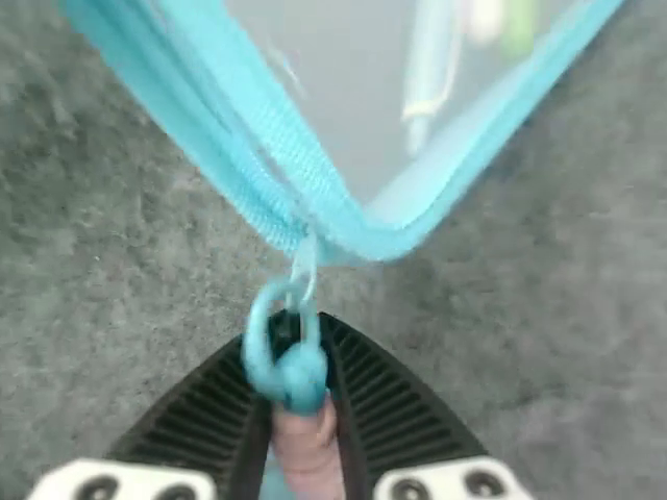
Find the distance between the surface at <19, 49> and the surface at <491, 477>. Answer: That's roughly 0.215 metres.
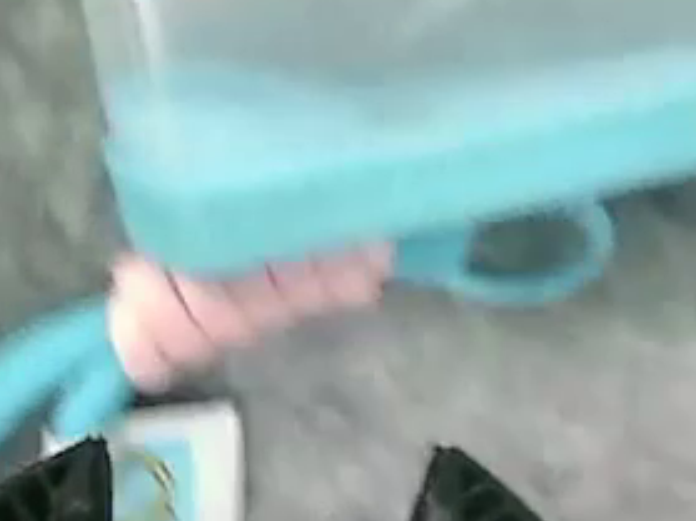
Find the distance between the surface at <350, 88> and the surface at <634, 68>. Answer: That's roughly 0.034 metres.
